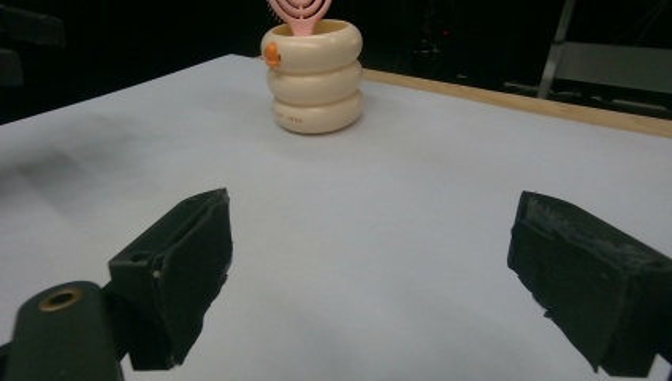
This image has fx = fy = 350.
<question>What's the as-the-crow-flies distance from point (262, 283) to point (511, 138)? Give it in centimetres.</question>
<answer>27.2</answer>
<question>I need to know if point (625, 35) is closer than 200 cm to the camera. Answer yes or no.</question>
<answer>yes</answer>
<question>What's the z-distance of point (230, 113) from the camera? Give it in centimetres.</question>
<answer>43.4</answer>
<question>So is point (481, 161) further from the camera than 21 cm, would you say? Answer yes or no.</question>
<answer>yes</answer>
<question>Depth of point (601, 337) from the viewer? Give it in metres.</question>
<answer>0.066</answer>
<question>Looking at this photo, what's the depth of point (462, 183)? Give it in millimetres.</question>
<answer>284</answer>
